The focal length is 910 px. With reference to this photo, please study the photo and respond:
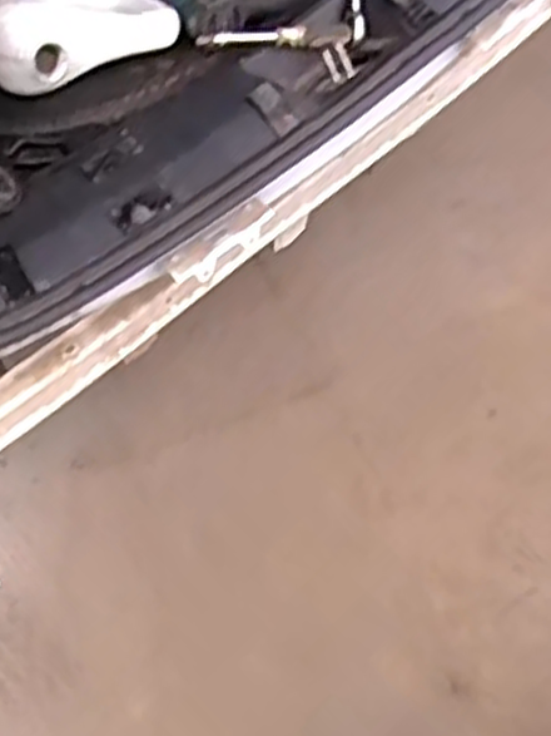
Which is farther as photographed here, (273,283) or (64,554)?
(273,283)

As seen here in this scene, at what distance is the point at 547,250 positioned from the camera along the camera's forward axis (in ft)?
5.79

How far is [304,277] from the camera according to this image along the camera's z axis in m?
1.75

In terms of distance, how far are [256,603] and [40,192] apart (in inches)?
30.94

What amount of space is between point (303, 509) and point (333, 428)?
0.16m

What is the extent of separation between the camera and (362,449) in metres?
1.56

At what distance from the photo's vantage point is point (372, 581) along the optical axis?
145.3 cm

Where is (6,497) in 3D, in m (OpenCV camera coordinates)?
(-0.462, 0.224, 1.530)

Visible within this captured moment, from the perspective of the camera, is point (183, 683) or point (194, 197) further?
point (183, 683)

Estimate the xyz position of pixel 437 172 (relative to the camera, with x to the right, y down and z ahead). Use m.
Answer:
(0.298, -0.356, 1.747)

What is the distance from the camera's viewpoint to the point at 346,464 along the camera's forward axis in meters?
1.54

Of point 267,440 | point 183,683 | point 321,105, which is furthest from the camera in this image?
point 267,440

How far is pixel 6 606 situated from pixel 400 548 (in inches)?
25.64

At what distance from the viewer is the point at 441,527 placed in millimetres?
1515

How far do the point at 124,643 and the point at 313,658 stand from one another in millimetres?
303

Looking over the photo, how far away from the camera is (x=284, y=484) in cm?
150.7

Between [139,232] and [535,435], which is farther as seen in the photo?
[535,435]

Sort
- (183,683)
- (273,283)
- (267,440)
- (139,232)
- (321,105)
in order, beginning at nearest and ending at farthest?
(139,232) < (321,105) < (183,683) < (267,440) < (273,283)

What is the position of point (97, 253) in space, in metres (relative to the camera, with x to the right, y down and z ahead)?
(-0.165, -0.103, 0.843)

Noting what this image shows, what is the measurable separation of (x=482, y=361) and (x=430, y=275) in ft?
0.61

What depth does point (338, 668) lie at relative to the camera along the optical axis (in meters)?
1.38

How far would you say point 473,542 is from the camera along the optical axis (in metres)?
1.51

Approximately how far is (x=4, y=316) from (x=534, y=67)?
59.86 inches
